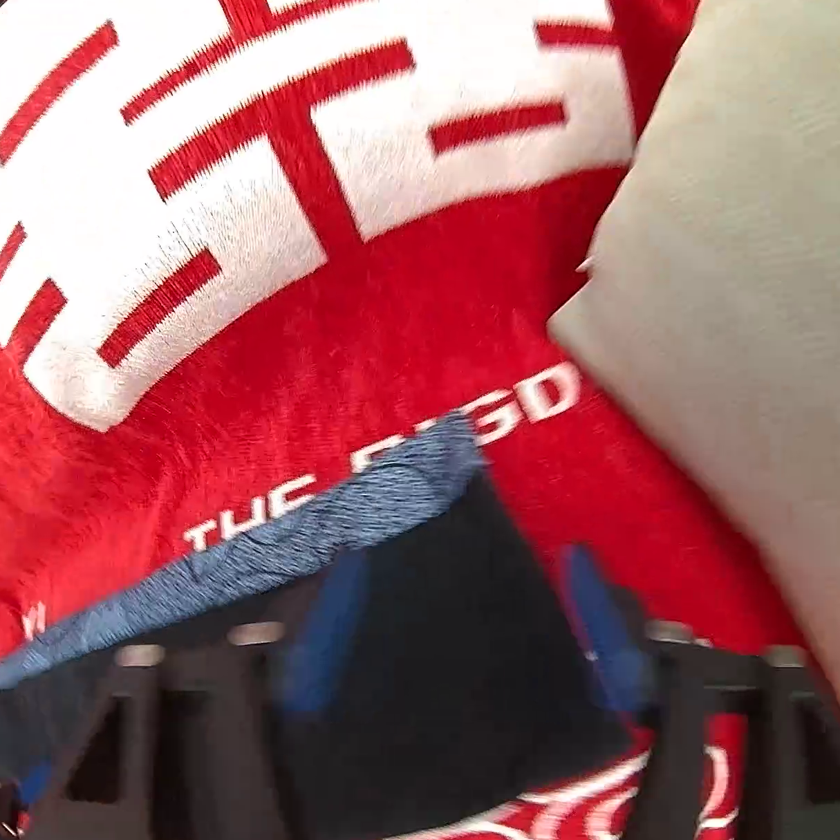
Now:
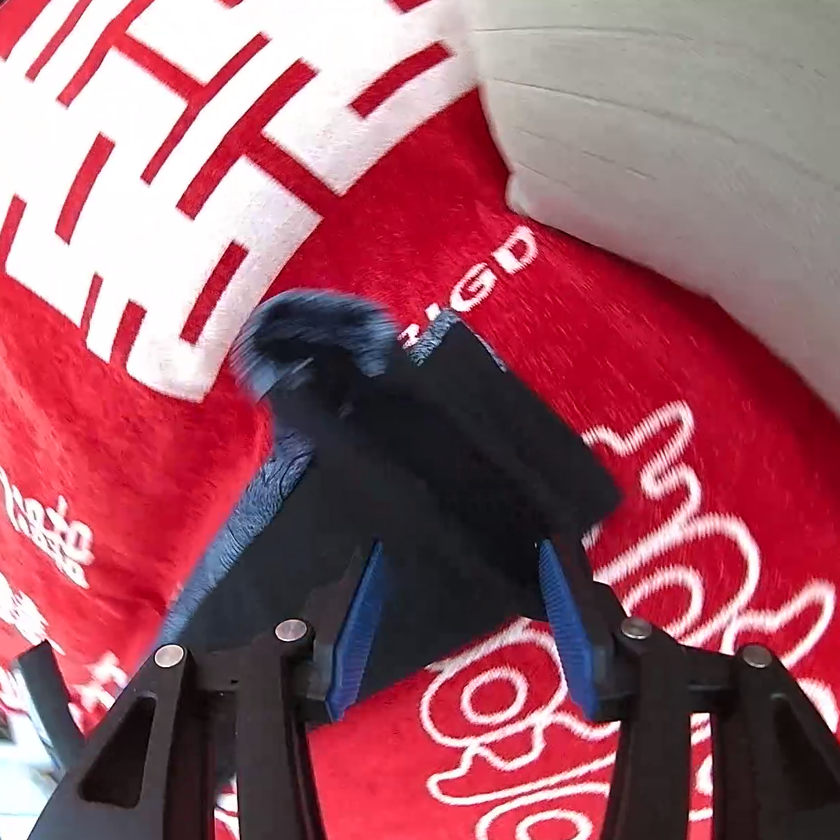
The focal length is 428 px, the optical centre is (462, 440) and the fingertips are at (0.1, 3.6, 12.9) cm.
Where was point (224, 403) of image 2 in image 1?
[131, 443]
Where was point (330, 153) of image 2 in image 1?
[375, 181]
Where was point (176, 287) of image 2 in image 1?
[109, 283]
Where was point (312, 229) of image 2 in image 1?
[310, 270]
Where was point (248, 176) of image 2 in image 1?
[261, 168]
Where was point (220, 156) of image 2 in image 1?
[239, 124]
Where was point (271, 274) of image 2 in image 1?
[236, 310]
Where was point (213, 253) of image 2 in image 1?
[175, 256]
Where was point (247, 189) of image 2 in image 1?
[252, 184]
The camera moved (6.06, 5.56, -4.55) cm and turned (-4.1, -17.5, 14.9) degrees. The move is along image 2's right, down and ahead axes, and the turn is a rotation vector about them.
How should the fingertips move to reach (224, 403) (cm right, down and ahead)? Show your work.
In image 1: (131, 443)
Lens distortion: too large to triangulate
Estimated depth ~ 29.1 cm
Right of the camera ~ -18.3 cm
Down from the camera ~ -2.8 cm
Offset = (right, down, depth) - fingertips = (-18.3, -2.8, 29.1) - (0.1, 3.6, 12.9) = (-18.4, -6.4, 16.2) cm
Between the fingers? no
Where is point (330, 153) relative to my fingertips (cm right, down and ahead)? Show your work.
In image 1: (375, 181)
Lens distortion: too large to triangulate
Estimated depth ~ 20.4 cm
Right of the camera ~ -7.9 cm
Down from the camera ~ -17.2 cm
Offset = (right, down, depth) - fingertips = (-7.9, -17.2, 20.4) - (0.1, 3.6, 12.9) = (-8.0, -20.8, 7.5) cm
Between the fingers? no
